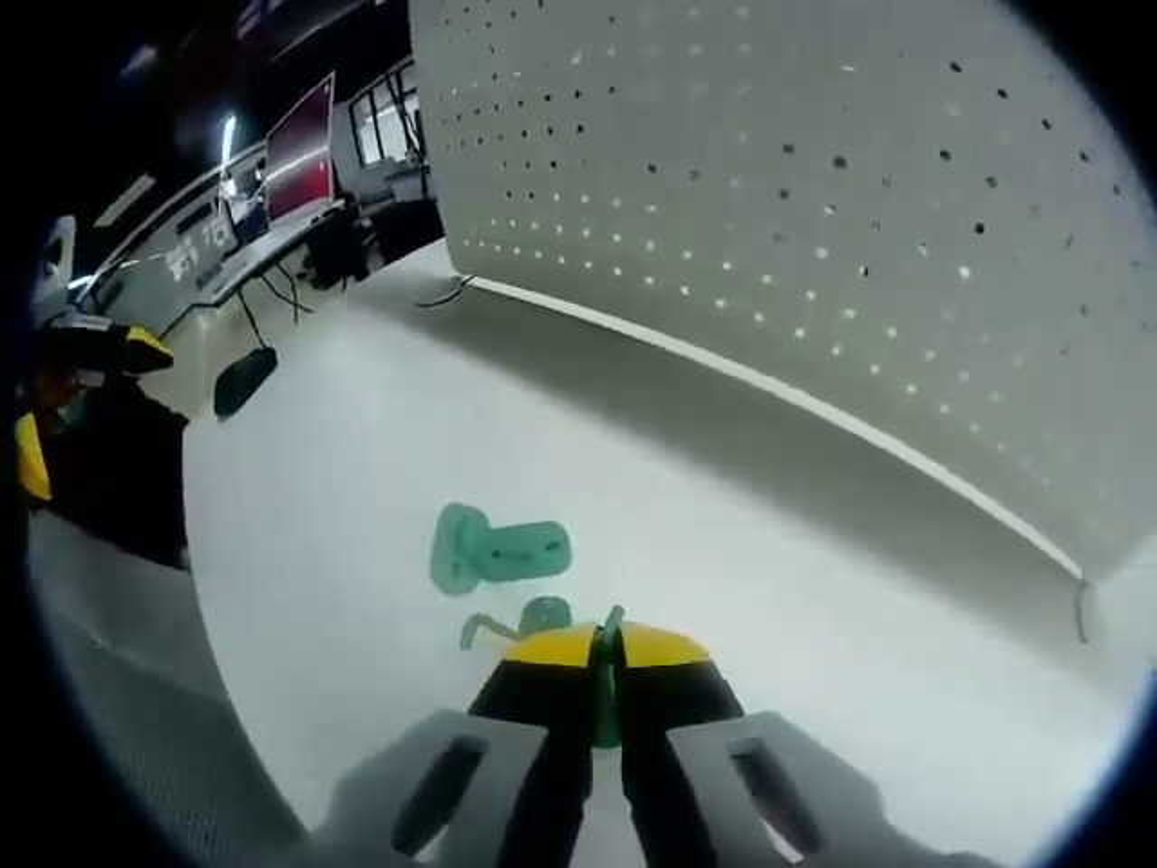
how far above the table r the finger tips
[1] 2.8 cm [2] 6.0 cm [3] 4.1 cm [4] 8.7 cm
1
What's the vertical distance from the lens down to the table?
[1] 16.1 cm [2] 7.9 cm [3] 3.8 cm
1
